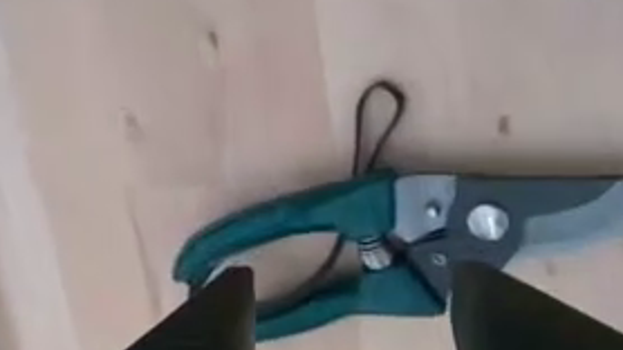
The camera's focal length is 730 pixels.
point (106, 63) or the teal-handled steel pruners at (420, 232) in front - The teal-handled steel pruners at (420, 232)
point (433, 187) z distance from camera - 22 cm
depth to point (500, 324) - 9 cm
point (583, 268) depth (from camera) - 22 cm
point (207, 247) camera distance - 26 cm
